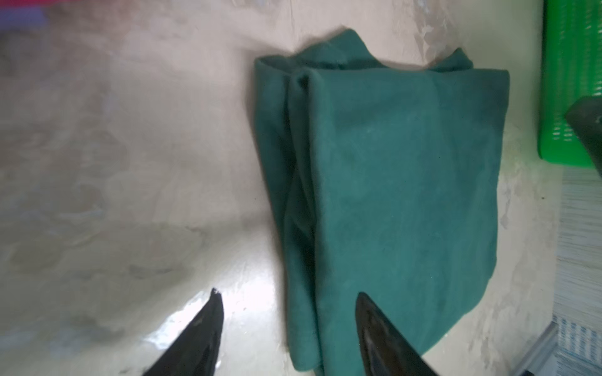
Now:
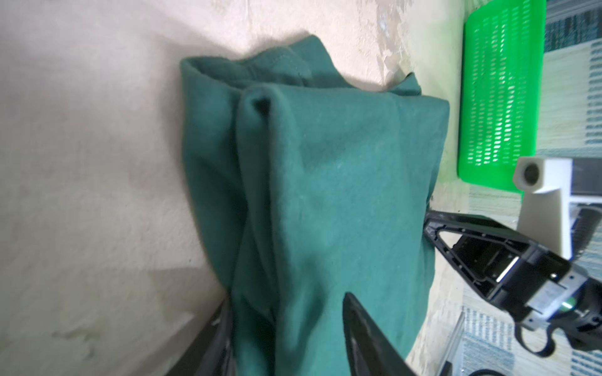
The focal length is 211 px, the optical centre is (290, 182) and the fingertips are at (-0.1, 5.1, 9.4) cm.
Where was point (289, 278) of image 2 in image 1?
[322, 206]
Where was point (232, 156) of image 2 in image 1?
[285, 119]
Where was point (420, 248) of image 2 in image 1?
[469, 223]
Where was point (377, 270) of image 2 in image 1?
[411, 232]
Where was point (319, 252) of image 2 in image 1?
[350, 198]
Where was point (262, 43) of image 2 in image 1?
[306, 42]
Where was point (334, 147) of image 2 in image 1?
[364, 115]
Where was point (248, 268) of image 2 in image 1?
[295, 201]
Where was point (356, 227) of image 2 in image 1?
[387, 187]
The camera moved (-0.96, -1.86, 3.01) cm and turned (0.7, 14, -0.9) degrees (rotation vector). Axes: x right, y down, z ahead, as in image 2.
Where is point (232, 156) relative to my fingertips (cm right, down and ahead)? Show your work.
In image 1: (285, 119)
Lens distortion: small, but non-square pixels can throw off triangulation
Depth by eye ≈ 8.1 cm
Right of the camera = (x - centre x) * depth / focal length = (232 - 290) * 8.1 / 211 = -2.2 cm
Down from the camera = (y - centre y) * depth / focal length = (156 - 182) * 8.1 / 211 = -1.0 cm
From the fingertips = (right, down, depth) - fingertips = (-2.2, -1.0, 8.1) - (-0.1, 5.1, 9.4) = (-2.1, -6.1, -1.3) cm
Is that point where the fingertips would close? no
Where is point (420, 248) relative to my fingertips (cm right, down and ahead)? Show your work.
In image 1: (469, 223)
Lens distortion: small, but non-square pixels can throw off triangulation
Depth by eye ≈ 22.6 cm
Right of the camera ≈ 14.0 cm
Down from the camera ≈ 6.6 cm
From the fingertips = (right, down, depth) - fingertips = (14.0, 6.6, 22.6) - (-0.1, 5.1, 9.4) = (14.1, 1.5, 13.2) cm
Is that point where the fingertips would close? no
